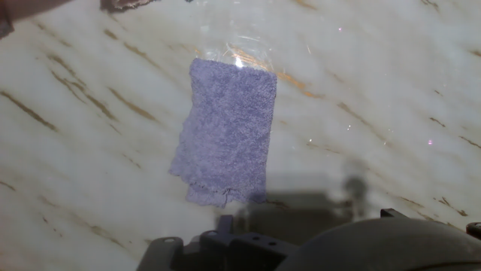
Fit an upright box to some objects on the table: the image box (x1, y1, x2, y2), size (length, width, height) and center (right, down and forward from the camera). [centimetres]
1. purple towel: [170, 59, 277, 208]; [17.0, 11.7, 4.0]; [-1.9, 0.4, 40.7] cm

